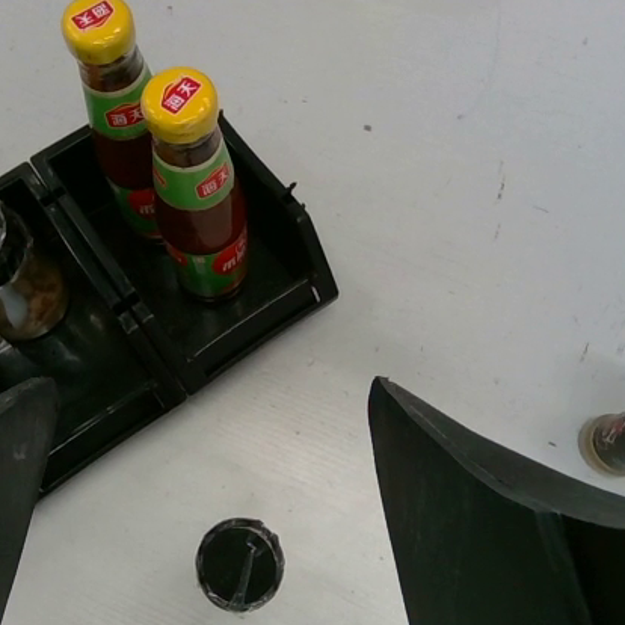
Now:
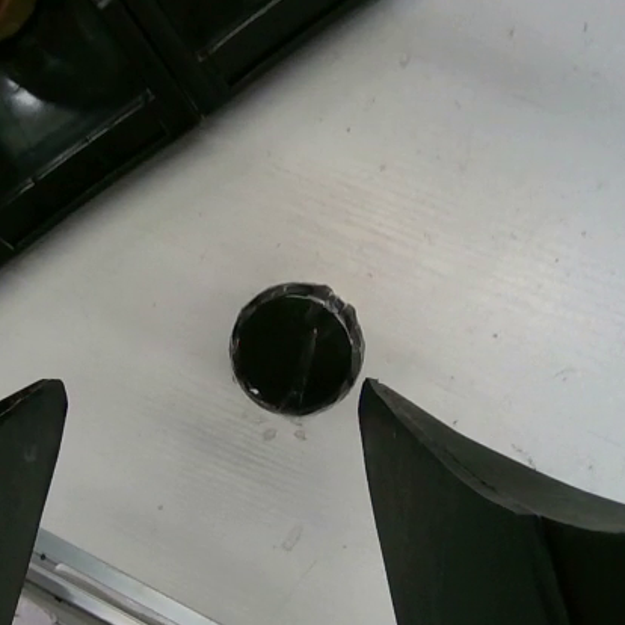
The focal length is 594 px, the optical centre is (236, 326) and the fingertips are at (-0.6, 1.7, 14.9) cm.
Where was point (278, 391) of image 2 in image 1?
[228, 593]
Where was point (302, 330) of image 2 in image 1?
[244, 550]
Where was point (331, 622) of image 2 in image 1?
out of view
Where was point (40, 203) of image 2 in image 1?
[66, 456]
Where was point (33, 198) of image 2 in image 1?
[58, 453]
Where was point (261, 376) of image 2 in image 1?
[217, 583]
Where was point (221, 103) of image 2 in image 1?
[200, 387]
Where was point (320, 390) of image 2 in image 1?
[257, 590]
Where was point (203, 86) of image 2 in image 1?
[188, 377]
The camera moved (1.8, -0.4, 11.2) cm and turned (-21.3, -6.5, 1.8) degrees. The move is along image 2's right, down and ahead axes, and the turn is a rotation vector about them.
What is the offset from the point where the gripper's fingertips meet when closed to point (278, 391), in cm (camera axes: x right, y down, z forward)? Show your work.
Same point in image 1: (228, 593)
Lens distortion: small, but the parallax is too slight for a reliable depth
Depth ~ 17.9 cm
Right of the camera = (x - centre x) * depth / focal length = (278 - 236) * 17.9 / 594 = 1.3 cm
Down from the camera = (y - centre y) * depth / focal length = (391 - 326) * 17.9 / 594 = 2.0 cm
From the fingertips = (right, down, depth) - fingertips = (1.3, 2.0, 17.9) - (-0.6, 1.7, 14.9) = (1.9, 0.3, 3.0) cm
If I closed now, would that point be between the fingertips? no
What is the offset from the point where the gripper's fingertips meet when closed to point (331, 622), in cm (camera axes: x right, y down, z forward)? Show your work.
Same point in image 1: out of view, so can't triangulate
Depth ~ 28.8 cm
Right of the camera ~ 4.7 cm
Down from the camera ~ 14.5 cm
From the fingertips = (right, down, depth) - fingertips = (4.7, 14.5, 28.8) - (-0.6, 1.7, 14.9) = (5.3, 12.8, 13.9) cm
If I closed now, would that point be between the fingertips? no
